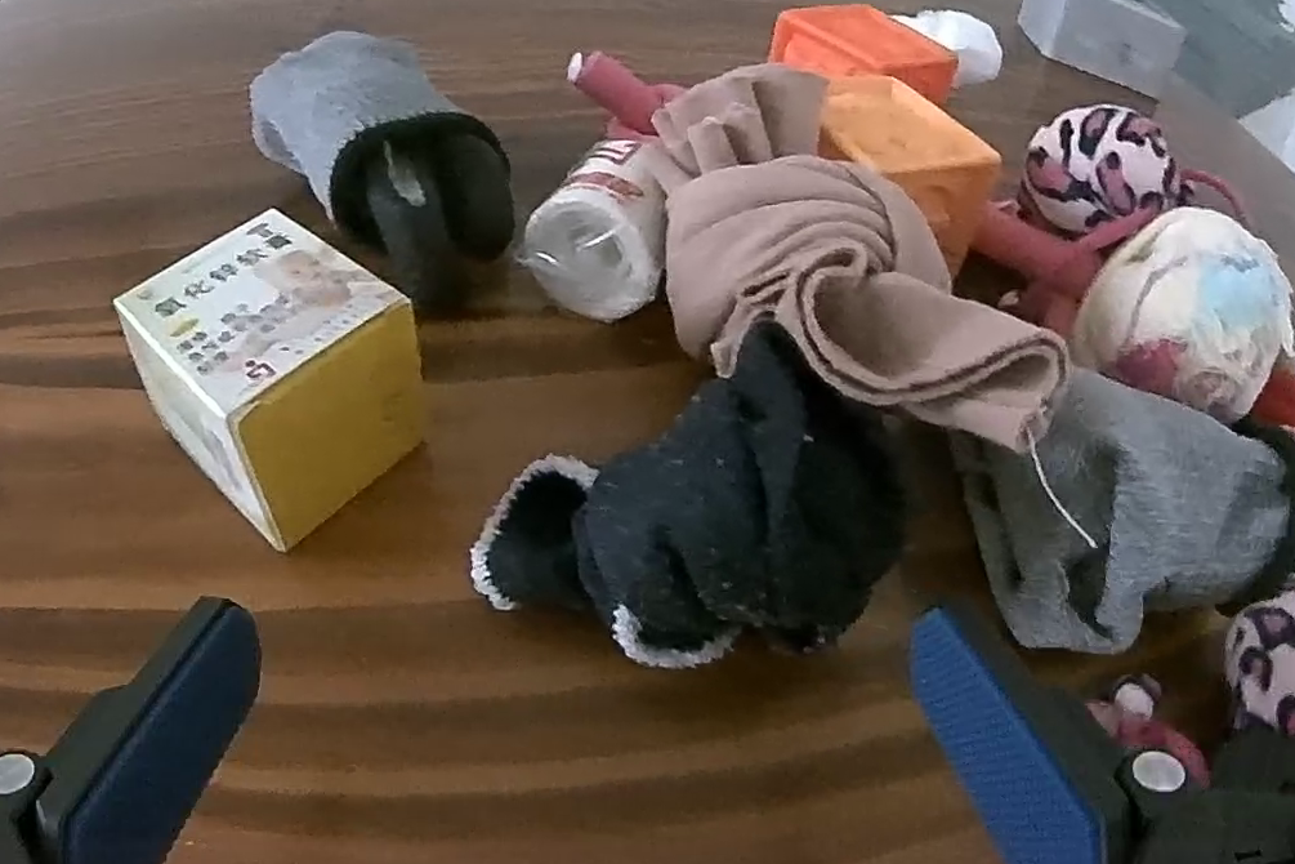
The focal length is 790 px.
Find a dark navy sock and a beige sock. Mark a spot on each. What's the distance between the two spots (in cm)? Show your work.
Dark navy sock: at (702, 513), depth ≈ 12.9 cm
Beige sock: at (818, 255), depth ≈ 15.1 cm
Difference in the image plane ≈ 5.4 cm
Depth difference = 15.1 − 12.9 = 2.2 cm
Total distance = √(difference in the image plane² + depth difference²) = √(5.4² + 2.2²) = 5.8 cm
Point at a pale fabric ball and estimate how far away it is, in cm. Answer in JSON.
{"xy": [1192, 294], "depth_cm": 15.4}
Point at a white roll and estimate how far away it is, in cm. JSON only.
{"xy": [593, 230], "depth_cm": 19.6}
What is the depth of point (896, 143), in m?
0.20
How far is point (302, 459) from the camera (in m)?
0.15
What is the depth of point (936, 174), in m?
0.20
